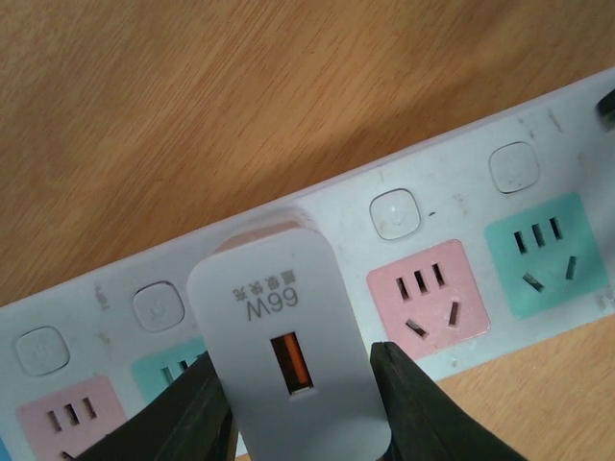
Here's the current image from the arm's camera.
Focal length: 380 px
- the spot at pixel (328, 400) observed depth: 7.3 centimeters
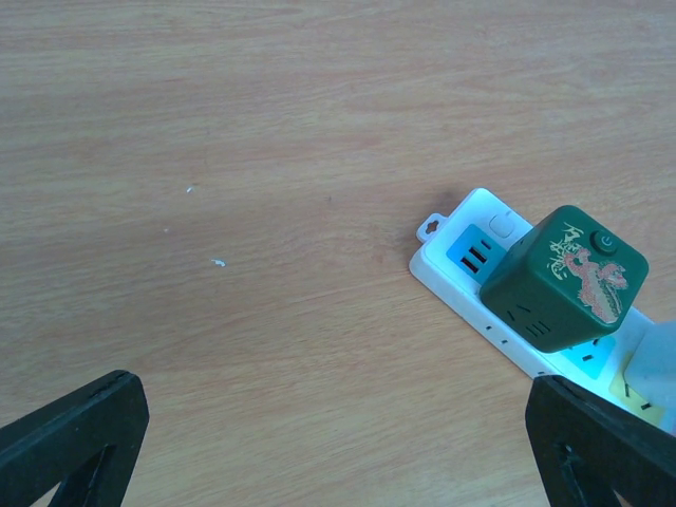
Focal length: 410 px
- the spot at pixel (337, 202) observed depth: 30.7 centimeters
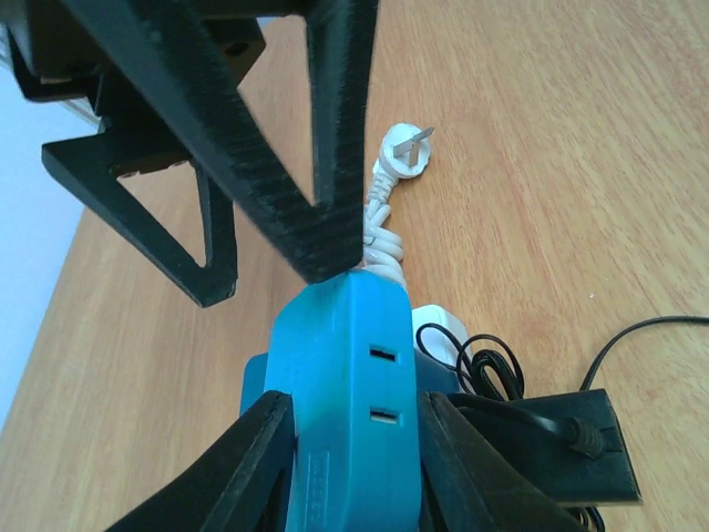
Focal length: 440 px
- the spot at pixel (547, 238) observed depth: 20.7 centimeters
